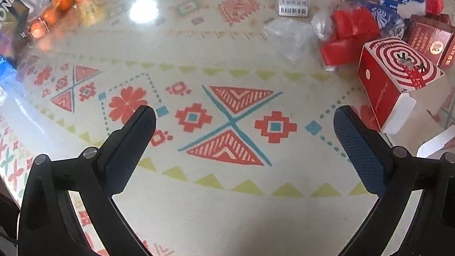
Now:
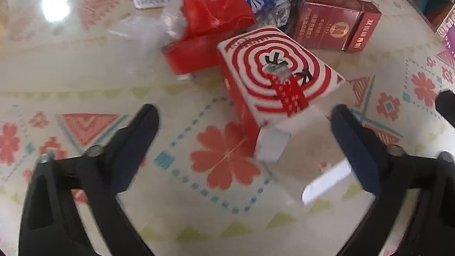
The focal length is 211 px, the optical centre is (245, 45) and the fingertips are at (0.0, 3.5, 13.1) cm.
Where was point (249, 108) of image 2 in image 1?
[393, 81]
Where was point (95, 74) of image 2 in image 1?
[247, 59]
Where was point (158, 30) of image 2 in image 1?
[308, 32]
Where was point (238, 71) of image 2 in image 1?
[382, 60]
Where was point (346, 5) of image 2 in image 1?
[442, 28]
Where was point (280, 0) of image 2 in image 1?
[398, 20]
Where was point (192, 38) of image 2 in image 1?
[339, 40]
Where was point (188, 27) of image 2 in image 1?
[336, 32]
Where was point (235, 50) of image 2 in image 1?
[377, 48]
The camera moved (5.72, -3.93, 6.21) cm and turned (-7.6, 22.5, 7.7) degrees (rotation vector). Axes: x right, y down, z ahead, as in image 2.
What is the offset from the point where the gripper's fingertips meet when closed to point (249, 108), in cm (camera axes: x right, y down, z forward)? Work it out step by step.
Match in image 1: (393, 81)
Lens distortion: large, but it has little effect on this depth
Without the rotation = (393, 81) rotated by (7.6, -22.5, -7.7) degrees = (292, 37)
Disparity in y = 37 - 108 = -71 px
Pixels from centre = 37 - 45 = -8 px
Depth = (focal length × move down - pixels from centre × move ahead) / disparity = (211 × (-3.93) - (-8) × 6.21) / (-71) = (-829.23 - (-49.68)) / (-71) = -779.55 / (-71) = 11.0 cm
Right of the camera = (x - centre x) × depth / focal length = (249 - 245) × 11.0 / 211 = 0.2 cm
Down from the camera = (y - centre y) × depth / focal length = (108 - 45) × 11.0 / 211 = 3.3 cm
Offset = (right, down, depth) - fingertips = (0.2, 3.3, 11.0) - (0.0, 3.5, 13.1) = (0.2, -0.2, -2.1) cm
Would closing now pinch that exact spot? yes
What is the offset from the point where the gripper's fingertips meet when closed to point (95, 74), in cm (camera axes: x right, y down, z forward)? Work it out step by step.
Match in image 1: (247, 59)
Lens distortion: too large to triangulate
Depth ≈ 17.2 cm
Right of the camera ≈ -15.1 cm
Down from the camera ≈ 2.9 cm
Offset = (right, down, depth) - fingertips = (-15.1, 2.9, 17.2) - (0.0, 3.5, 13.1) = (-15.1, -0.6, 4.1) cm
Would closing now pinch that exact spot? no
